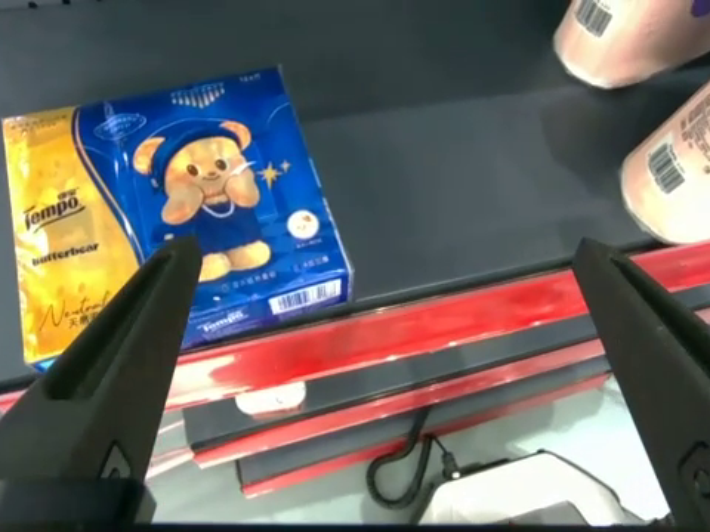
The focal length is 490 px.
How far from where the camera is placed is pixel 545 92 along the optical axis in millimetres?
356

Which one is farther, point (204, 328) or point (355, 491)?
point (355, 491)

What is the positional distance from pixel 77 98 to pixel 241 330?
206 mm

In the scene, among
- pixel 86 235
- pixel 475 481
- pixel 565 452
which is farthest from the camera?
pixel 565 452

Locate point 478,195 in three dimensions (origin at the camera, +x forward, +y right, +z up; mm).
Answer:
(316, 81, 46)

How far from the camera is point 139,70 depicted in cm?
33.7

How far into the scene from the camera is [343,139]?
1.070 ft

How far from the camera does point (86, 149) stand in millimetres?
254

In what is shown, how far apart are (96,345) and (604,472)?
133.4cm

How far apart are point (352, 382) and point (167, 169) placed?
1.600ft

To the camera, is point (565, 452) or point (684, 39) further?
point (565, 452)

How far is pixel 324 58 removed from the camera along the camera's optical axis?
1.161 feet

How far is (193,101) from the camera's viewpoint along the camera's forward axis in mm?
271

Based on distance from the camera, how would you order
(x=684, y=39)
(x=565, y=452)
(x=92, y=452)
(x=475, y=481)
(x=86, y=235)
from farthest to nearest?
1. (x=565, y=452)
2. (x=475, y=481)
3. (x=684, y=39)
4. (x=86, y=235)
5. (x=92, y=452)

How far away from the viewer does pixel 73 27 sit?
34.9 cm

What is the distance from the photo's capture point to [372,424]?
104.4 cm

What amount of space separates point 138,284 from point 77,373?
2.4 centimetres

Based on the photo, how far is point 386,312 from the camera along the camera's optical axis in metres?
0.28

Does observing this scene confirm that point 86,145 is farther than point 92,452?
Yes

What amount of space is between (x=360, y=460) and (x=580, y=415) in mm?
566

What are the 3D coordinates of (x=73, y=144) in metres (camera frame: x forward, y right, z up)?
(0.256, -0.151, 0.065)

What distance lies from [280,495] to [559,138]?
1.00 meters

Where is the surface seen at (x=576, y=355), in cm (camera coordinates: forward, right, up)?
(74.2, 34.3, -13.9)
